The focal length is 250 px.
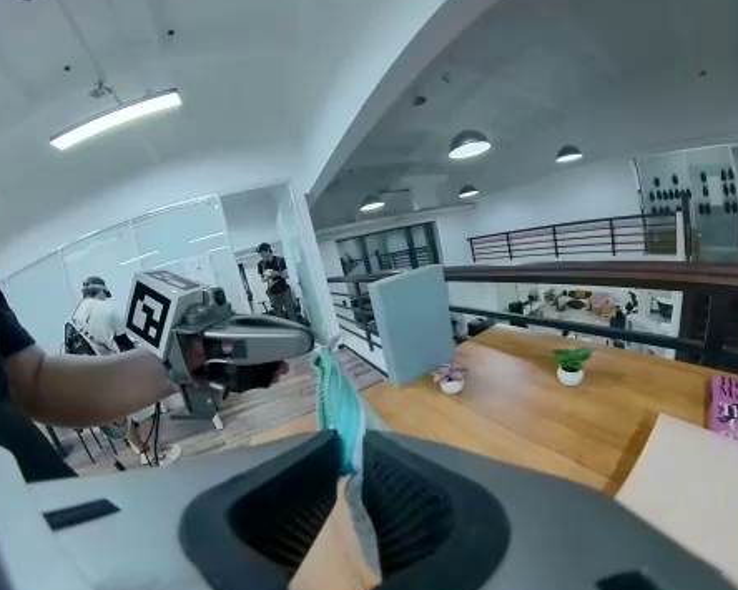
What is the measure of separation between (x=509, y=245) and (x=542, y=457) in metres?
7.523

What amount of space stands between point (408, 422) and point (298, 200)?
10.190ft

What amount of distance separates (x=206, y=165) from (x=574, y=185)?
714.8 cm

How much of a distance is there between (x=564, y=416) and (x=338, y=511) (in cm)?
49.4

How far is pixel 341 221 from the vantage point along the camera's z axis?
5850 mm

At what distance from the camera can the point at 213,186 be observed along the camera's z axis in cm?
263.3

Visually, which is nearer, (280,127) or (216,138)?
(216,138)

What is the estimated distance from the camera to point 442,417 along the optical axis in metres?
0.551

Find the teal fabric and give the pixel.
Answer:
[334, 394]

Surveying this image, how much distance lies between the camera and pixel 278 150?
9.465 feet

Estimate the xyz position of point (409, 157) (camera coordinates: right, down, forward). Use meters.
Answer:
(0.998, -3.321, 5.618)

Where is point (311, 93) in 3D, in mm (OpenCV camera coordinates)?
(-553, -2041, 2123)

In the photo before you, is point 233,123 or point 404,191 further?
point 404,191

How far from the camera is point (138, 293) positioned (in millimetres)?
191

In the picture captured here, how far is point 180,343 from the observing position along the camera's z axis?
194mm

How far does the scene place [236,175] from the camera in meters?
2.726

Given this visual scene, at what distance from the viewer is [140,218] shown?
2288 millimetres

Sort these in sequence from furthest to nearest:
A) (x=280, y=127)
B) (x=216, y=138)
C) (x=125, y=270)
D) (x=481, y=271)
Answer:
(x=280, y=127), (x=216, y=138), (x=125, y=270), (x=481, y=271)
